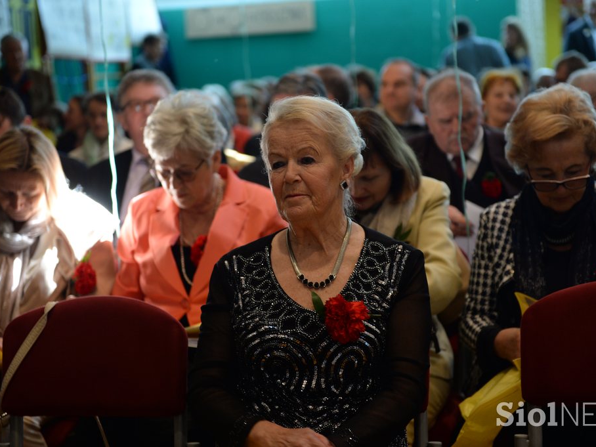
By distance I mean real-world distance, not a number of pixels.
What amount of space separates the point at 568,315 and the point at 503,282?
0.44m

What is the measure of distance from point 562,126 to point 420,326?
36.2 inches

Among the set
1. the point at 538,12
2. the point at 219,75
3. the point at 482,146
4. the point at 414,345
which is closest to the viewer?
the point at 414,345

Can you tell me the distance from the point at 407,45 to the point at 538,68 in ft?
6.48

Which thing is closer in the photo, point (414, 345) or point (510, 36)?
point (414, 345)

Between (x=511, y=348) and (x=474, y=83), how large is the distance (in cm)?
205

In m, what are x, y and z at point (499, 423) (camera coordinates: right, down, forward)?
(0.63, 0.63, 1.97)

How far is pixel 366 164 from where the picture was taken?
2475mm

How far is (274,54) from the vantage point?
35.1 feet

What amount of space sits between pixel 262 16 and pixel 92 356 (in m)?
9.68

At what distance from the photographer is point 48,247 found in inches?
105

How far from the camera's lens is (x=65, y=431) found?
2209mm

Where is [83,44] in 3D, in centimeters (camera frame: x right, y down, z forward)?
(-237, -197, 695)

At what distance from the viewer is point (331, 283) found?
1.84 m

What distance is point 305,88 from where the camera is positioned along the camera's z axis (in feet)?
12.1

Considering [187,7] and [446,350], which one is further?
[187,7]

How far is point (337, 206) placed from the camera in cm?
192

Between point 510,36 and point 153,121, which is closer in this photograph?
point 153,121

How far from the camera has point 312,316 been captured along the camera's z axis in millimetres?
1778

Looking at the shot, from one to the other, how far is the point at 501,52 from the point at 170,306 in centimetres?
463

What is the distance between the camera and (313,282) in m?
1.84

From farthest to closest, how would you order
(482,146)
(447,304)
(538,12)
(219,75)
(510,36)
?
(219,75) > (538,12) > (510,36) > (482,146) > (447,304)

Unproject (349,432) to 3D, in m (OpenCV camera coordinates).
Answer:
(0.14, 0.55, 1.64)
